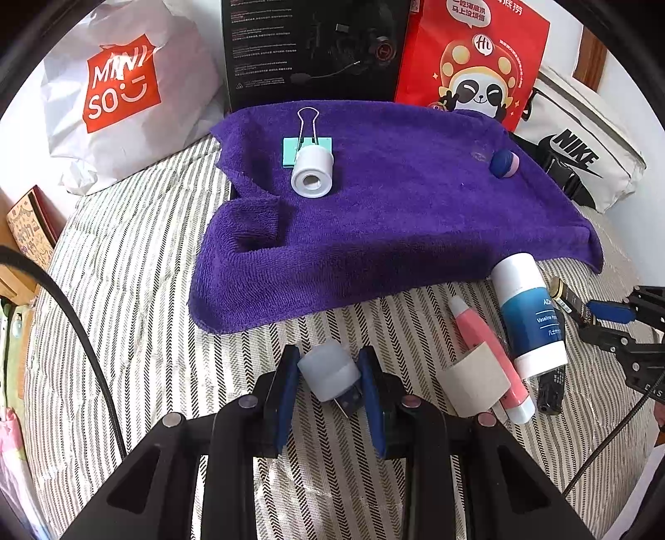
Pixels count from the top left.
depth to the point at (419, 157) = 0.221 meters.
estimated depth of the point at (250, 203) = 0.132 meters.
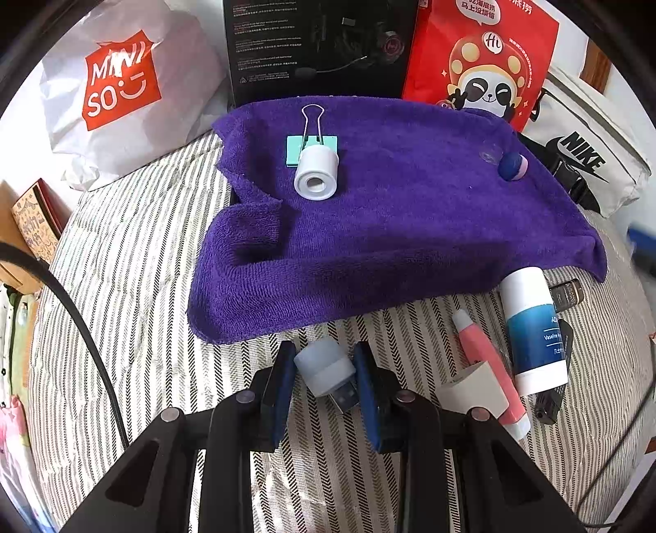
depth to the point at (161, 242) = 0.159 meters.
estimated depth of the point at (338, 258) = 0.108 meters.
